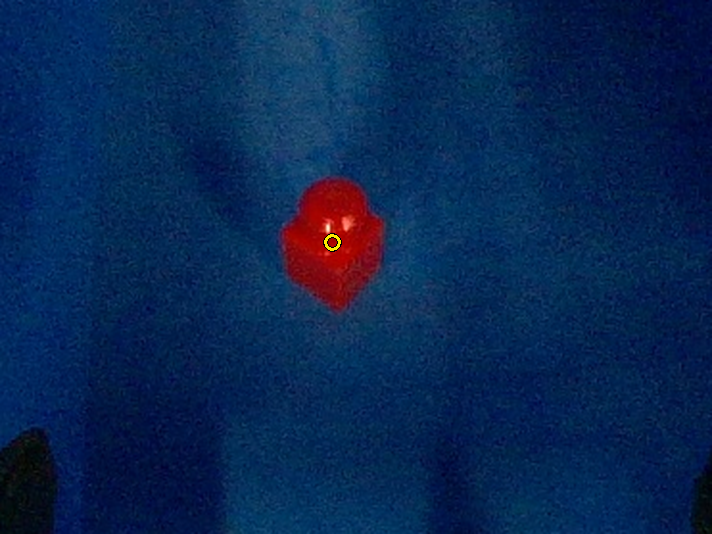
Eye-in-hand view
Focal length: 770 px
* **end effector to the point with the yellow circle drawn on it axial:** 7.6 inches
